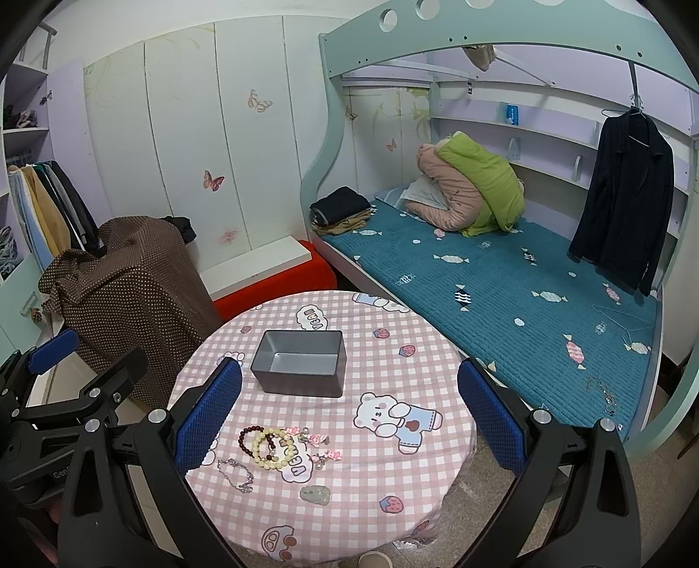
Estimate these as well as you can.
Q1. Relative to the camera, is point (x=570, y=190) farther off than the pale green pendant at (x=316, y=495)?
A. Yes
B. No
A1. A

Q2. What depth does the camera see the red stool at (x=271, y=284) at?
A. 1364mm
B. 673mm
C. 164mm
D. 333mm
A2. A

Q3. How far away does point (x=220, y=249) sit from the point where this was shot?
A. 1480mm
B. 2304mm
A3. A

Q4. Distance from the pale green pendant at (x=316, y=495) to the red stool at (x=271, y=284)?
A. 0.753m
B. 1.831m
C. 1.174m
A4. C

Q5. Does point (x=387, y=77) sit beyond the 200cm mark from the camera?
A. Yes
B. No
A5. B

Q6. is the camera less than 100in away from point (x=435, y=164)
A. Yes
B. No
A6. A

